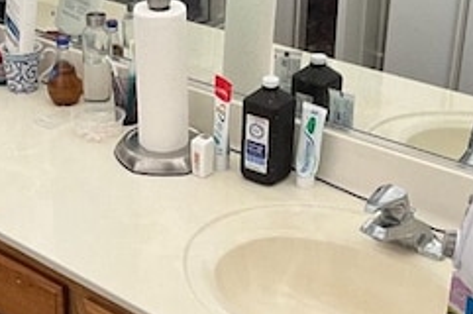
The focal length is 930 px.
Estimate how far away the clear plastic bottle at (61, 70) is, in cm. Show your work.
Endpoints: (57, 35), (73, 105)
Physical size ≈ 14.8 cm
Apparent size = √((73 - 57)² + (105 - 35)²) = 72 px
Depth = focal length × physical size / apparent size = 930 × 14.8 / 72 = 191.2 cm
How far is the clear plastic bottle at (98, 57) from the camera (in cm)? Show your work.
Endpoints: (97, 12), (96, 103)
Physical size ≈ 18.6 cm
Apparent size = √((97 - 96)² + (103 - 12)²) = 91 px
Depth = focal length × physical size / apparent size = 930 × 18.6 / 91 = 190.1 cm
